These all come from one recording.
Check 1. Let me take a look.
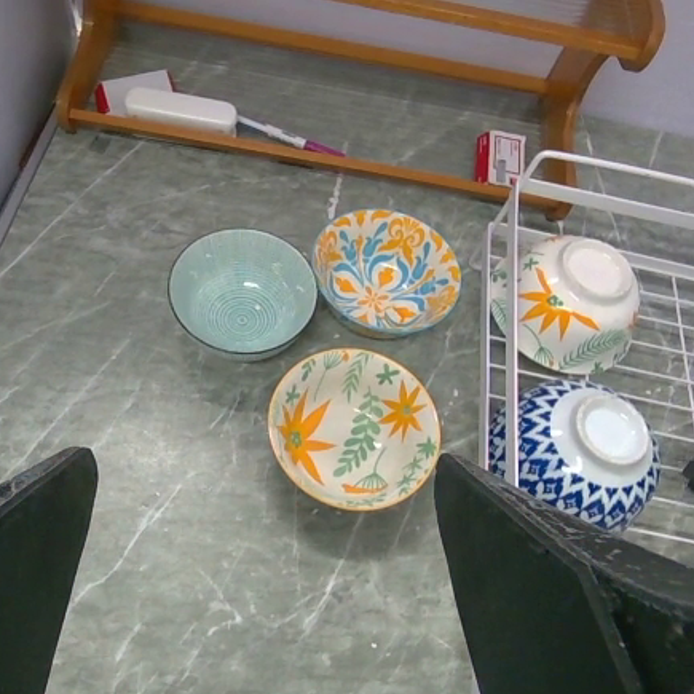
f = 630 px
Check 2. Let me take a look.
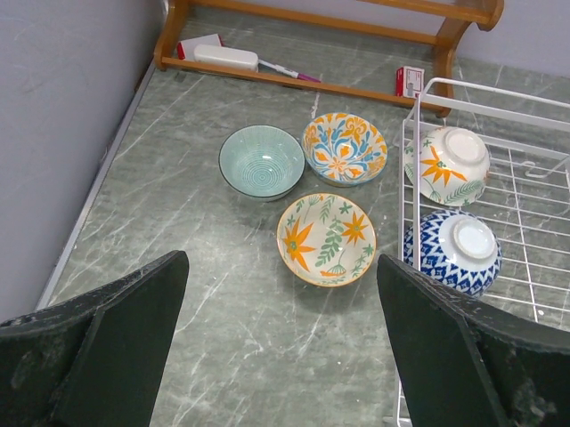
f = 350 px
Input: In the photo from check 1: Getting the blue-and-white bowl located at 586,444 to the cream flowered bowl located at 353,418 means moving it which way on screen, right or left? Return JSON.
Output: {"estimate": "left"}
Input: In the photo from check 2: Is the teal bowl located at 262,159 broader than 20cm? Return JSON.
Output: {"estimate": false}
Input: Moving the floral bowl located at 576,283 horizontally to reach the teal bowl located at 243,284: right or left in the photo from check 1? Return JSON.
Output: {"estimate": "left"}
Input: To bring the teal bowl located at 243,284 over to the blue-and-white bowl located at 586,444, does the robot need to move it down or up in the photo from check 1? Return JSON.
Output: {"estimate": "down"}
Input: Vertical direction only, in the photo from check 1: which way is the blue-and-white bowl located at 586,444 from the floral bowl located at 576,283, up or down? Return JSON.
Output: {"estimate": "down"}
